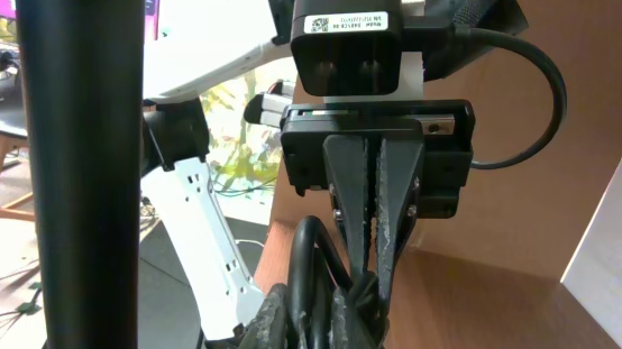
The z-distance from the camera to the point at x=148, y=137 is 39 cm.
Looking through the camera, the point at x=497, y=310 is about 80 cm away.
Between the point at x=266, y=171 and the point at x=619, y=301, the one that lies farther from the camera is the point at x=266, y=171.
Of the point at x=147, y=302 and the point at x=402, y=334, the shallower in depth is the point at x=402, y=334.
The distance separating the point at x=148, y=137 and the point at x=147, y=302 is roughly 160 cm.
